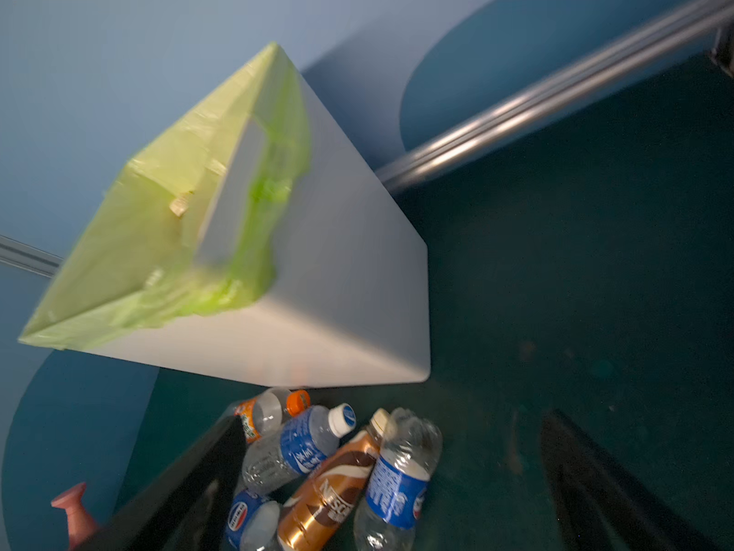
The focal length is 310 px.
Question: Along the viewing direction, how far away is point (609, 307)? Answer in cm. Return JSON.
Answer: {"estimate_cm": 31.0}

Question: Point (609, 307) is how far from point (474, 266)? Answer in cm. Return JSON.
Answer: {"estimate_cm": 15.5}

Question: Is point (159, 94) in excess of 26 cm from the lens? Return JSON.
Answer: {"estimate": true}

